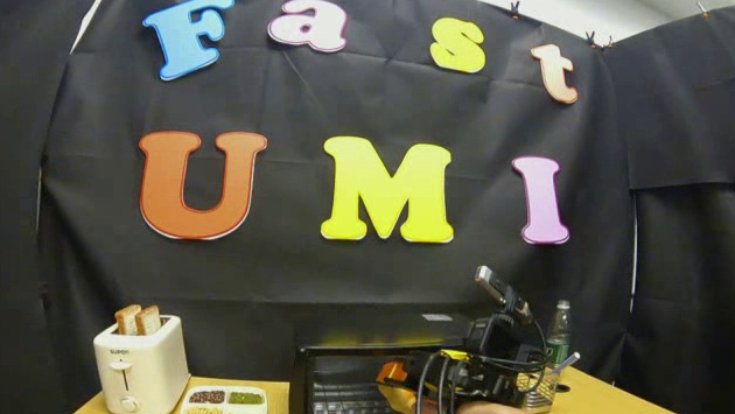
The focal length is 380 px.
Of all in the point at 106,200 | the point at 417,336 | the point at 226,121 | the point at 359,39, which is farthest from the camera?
the point at 359,39

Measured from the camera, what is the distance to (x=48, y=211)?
631mm

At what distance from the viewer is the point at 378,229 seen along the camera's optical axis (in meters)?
0.900

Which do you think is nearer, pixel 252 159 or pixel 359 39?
pixel 252 159

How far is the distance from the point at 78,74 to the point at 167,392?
90.8 cm

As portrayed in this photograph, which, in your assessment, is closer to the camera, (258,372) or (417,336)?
(417,336)

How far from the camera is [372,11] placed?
1.020 meters

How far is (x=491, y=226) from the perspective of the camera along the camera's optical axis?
93.7 cm

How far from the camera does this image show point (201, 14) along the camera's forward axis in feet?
2.859

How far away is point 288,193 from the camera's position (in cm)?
85.4

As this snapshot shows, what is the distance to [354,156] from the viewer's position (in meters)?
0.918

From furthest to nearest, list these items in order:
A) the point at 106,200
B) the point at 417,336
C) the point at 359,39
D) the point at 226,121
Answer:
the point at 359,39 > the point at 226,121 > the point at 106,200 > the point at 417,336

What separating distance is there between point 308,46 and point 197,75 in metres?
0.308

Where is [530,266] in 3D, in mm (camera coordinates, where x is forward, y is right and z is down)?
(921, 439, 166)

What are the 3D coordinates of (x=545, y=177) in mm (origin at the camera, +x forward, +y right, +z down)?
(977, 503, -112)

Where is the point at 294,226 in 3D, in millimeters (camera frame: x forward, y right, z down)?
(840, -166, 49)

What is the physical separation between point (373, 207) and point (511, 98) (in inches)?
23.50

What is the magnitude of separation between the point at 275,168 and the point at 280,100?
20.6 centimetres

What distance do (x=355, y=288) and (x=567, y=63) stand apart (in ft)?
3.643

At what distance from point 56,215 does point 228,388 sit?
61.0 centimetres

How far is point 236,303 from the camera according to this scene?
2.496 feet

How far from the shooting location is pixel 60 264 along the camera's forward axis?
63.6cm
